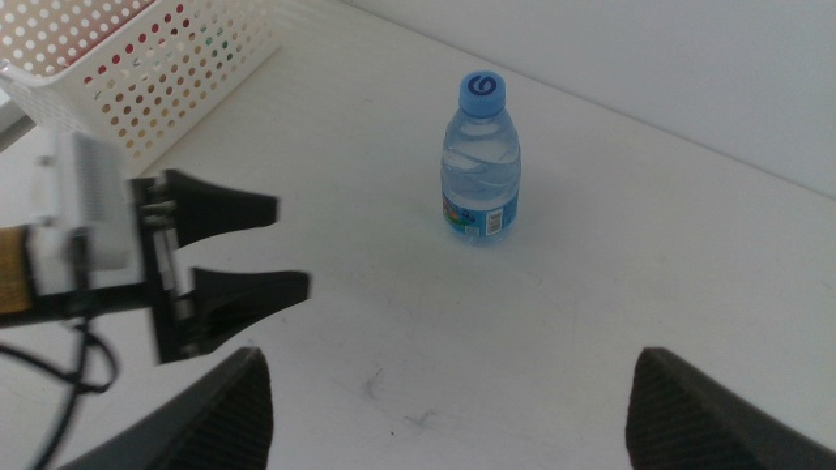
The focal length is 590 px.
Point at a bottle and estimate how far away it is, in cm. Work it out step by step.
Location: (482, 165)
Edges: (442, 156), (520, 156)
Size in pixels = 520 - 442 = 78 px
Physical size ≈ 5.9 cm
Distance = focal length * physical size / size in pixels = 590 * 5.9 / 78 = 44.6 cm
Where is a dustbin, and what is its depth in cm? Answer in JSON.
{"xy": [156, 78], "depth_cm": 54.1}
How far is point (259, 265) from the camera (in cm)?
52.5
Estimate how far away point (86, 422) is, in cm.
45.8
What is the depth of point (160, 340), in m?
0.31
